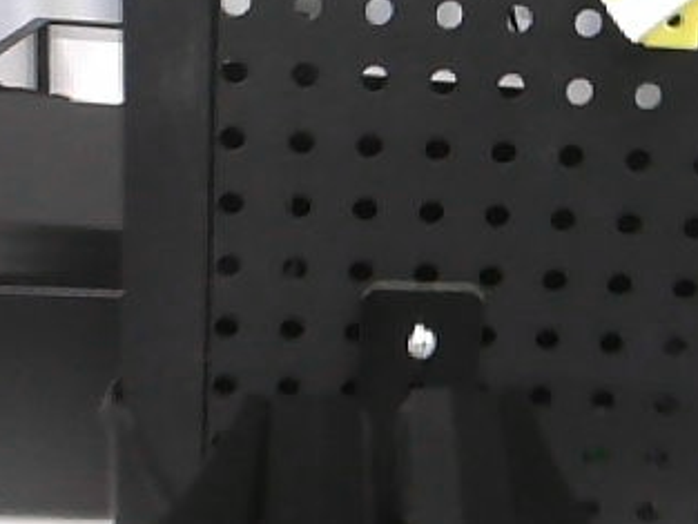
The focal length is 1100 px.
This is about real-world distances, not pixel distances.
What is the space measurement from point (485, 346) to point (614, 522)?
0.062 m

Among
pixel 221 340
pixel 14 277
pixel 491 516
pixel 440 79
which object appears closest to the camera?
pixel 491 516

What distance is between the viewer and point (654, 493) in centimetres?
29.2

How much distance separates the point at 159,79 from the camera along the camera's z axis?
0.811 feet

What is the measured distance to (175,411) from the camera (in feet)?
0.918

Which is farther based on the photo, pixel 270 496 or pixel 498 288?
pixel 498 288

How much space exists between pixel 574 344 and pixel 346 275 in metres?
0.060

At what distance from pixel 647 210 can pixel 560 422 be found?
0.198 ft

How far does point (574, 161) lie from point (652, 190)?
2.0cm

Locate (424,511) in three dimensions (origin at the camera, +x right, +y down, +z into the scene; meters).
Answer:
(0.006, 0.020, 0.090)

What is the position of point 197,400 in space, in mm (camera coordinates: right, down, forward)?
(-38, 34, 279)

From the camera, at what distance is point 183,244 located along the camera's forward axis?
263 millimetres

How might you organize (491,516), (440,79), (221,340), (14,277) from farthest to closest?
(14,277), (221,340), (440,79), (491,516)

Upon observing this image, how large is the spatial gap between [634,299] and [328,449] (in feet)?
0.606

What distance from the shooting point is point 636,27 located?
0.739ft

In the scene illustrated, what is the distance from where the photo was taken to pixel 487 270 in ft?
0.910

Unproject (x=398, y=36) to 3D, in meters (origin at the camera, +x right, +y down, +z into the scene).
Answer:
(0.011, -0.051, 0.245)

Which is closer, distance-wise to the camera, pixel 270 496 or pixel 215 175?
pixel 270 496

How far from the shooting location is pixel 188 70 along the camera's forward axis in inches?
9.70

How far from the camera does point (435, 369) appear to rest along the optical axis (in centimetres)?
27.2

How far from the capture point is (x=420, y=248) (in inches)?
10.46

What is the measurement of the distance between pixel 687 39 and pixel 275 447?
0.171 metres

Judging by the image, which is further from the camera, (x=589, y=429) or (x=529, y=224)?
(x=589, y=429)
